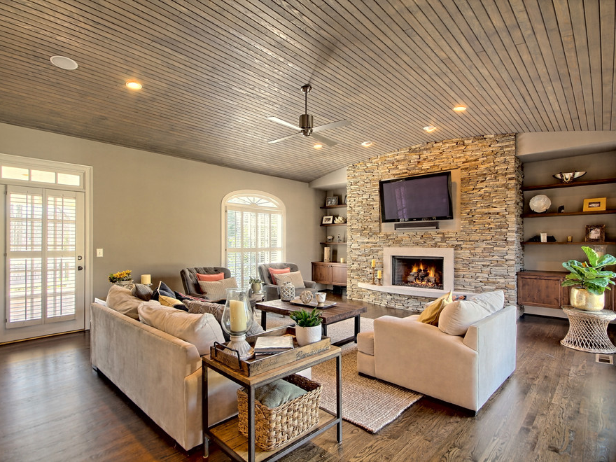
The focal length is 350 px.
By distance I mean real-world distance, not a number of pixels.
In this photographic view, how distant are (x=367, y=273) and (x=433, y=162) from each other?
247 centimetres

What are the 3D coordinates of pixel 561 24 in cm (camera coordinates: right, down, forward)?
(185, -151, 252)

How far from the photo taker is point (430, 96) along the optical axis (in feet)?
13.3

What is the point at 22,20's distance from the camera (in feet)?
8.76

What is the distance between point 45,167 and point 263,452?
4.70 metres

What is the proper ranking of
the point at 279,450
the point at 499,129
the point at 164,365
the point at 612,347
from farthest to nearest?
the point at 499,129 → the point at 612,347 → the point at 164,365 → the point at 279,450

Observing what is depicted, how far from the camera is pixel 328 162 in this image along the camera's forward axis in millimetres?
7077

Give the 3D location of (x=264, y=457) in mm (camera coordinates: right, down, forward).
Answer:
(-221, 1171, 1829)

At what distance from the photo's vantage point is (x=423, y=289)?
6.11 meters

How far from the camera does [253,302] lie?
480 centimetres

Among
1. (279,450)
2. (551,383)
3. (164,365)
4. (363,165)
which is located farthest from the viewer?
(363,165)

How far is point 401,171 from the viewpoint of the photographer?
651 cm

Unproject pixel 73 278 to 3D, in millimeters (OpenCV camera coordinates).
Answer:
(-3202, 645, 4900)

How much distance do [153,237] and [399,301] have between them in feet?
14.5

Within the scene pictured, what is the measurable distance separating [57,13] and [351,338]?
4.08 m

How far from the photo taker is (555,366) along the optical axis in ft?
11.4

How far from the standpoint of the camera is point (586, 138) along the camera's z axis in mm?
4826

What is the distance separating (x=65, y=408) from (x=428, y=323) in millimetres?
2899

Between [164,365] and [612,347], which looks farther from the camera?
[612,347]

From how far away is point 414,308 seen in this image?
6310 mm

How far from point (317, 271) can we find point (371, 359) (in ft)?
17.5

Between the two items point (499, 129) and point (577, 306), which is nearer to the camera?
point (577, 306)

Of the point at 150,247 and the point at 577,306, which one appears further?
the point at 150,247
